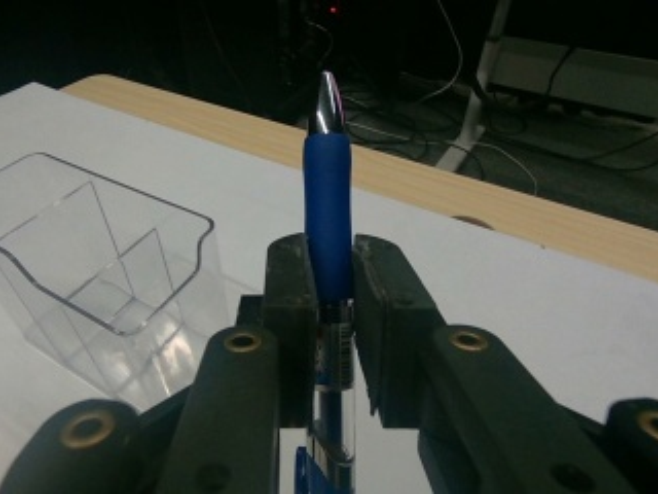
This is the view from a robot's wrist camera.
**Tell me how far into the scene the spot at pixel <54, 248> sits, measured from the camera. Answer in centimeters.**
Approximately 22.3 centimeters.

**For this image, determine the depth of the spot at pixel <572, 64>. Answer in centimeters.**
140.6 centimeters or so.

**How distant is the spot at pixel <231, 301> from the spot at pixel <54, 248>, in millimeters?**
About 110 millimeters.

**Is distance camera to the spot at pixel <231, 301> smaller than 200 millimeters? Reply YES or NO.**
NO

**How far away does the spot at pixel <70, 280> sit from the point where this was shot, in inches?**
9.6 inches.

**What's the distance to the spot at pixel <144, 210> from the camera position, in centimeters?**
Approximately 21.4 centimeters.

